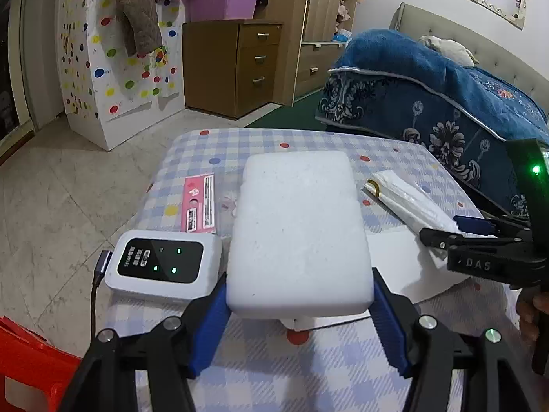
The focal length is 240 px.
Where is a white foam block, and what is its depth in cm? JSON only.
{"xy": [299, 259], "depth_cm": 10.7}
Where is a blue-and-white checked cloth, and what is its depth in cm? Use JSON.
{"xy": [324, 398], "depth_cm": 12.2}
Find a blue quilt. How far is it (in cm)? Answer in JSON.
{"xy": [390, 87], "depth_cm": 45.7}
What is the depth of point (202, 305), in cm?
8.5
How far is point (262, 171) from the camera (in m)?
0.143
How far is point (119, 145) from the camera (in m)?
1.033
